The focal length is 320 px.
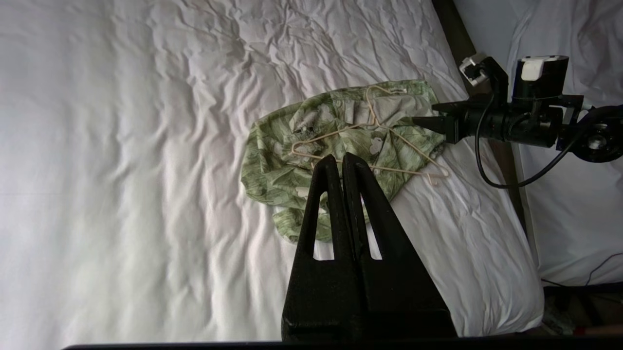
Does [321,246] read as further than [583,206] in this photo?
No

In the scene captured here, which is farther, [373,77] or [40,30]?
[373,77]

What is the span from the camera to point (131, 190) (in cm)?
50.6

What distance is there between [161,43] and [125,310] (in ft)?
1.62

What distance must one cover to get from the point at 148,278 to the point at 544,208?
1.41m

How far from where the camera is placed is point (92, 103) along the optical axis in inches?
20.95

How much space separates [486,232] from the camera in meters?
0.76

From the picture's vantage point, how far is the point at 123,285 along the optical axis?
454mm

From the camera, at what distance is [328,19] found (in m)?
0.84

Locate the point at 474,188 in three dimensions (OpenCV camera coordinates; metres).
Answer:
(0.419, 0.025, 0.797)

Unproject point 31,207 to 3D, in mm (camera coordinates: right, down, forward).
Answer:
(-398, 41, 446)

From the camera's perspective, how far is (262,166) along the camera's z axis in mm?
576

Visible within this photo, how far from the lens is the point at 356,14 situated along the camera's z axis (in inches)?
34.97

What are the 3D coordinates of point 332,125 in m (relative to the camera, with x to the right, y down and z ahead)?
(0.047, -0.116, 0.677)

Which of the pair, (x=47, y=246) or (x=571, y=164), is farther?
(x=571, y=164)

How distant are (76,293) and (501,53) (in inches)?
68.25

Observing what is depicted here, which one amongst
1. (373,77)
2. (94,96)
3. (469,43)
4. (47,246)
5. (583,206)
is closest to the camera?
(47,246)

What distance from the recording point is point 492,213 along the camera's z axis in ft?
2.59

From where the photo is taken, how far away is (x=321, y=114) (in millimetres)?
680

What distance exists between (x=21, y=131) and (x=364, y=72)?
70.0 cm

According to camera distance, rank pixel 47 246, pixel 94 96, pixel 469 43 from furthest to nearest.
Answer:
pixel 469 43, pixel 94 96, pixel 47 246

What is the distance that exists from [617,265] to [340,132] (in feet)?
3.85

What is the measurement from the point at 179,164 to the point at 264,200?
162 millimetres
